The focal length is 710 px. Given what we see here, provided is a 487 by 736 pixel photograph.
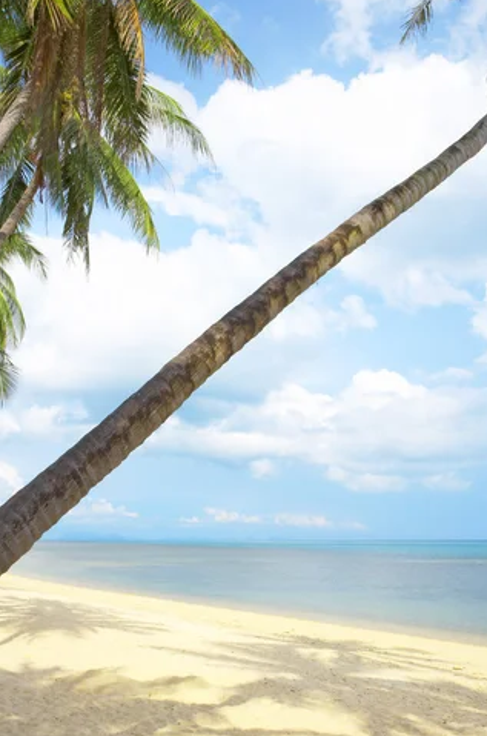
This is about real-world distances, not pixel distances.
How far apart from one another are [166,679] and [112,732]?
165 cm

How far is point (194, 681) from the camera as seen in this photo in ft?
25.4

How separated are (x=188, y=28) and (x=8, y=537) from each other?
8323 millimetres

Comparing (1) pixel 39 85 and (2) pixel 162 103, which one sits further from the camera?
(2) pixel 162 103

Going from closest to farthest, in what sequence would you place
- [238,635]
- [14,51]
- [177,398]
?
1. [177,398]
2. [14,51]
3. [238,635]

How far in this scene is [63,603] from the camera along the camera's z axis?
50.2ft

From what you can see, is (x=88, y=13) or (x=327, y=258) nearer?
(x=327, y=258)

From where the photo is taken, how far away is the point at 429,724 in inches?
267

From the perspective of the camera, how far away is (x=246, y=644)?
35.3ft

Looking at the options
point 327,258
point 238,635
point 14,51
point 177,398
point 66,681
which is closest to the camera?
point 177,398

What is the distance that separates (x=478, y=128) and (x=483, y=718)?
576 cm

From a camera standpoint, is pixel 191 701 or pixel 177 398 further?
pixel 191 701

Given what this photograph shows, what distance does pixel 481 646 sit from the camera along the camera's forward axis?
14.9 meters

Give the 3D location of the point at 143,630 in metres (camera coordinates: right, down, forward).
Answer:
(-1.61, 4.23, 11.33)

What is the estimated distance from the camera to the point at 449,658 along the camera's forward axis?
1206cm

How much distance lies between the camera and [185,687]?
755 centimetres

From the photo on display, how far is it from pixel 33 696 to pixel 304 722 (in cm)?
278

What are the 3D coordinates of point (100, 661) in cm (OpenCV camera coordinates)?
(-175, 360, 864)

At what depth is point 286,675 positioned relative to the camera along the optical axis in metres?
8.37

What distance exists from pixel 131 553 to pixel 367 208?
2843 inches

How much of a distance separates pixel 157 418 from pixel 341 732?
186 inches

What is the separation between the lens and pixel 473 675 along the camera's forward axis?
386 inches

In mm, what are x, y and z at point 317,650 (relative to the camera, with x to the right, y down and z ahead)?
(1140, 4370, 10815)
